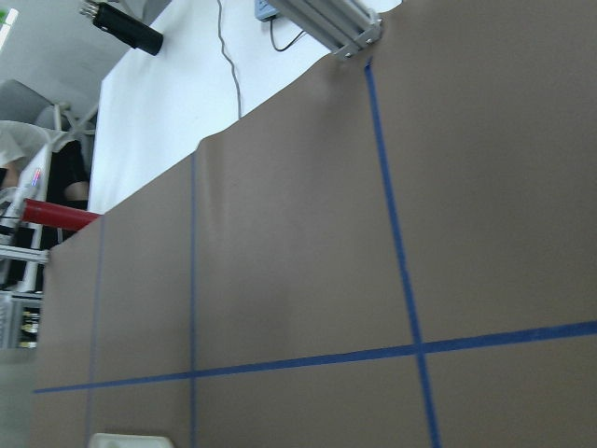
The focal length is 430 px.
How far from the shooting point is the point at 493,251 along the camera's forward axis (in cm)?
39.2

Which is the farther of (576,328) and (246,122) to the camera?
(246,122)

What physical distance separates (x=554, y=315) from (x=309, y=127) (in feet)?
1.250

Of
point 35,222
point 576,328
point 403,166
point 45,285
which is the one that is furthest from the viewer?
point 45,285

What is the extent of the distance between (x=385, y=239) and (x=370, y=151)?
11.2 centimetres

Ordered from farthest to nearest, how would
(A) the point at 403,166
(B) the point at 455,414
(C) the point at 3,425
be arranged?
(C) the point at 3,425, (A) the point at 403,166, (B) the point at 455,414

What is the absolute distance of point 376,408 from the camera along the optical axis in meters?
0.442

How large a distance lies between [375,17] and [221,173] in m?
0.349

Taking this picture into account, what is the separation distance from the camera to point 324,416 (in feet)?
1.593

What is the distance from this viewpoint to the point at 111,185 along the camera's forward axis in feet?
4.397

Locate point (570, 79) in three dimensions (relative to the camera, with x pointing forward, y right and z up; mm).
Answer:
(377, 238, 125)

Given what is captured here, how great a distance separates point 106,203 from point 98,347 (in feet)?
1.781

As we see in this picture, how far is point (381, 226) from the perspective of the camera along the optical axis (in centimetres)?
48.5

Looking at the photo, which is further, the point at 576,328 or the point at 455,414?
the point at 455,414

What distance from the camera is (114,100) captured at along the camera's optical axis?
58.16 inches

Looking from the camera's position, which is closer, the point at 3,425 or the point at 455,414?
the point at 455,414

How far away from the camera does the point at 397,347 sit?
1.441 feet

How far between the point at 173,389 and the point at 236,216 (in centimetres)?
30.5

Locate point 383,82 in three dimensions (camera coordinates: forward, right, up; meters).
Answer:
(0.525, 0.102, 0.170)

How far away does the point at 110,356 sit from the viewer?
890 millimetres

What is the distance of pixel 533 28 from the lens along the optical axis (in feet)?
1.344

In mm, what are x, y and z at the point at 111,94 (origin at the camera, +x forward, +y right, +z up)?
(1511, -659, 448)

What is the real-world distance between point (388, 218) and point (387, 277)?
6.6 centimetres
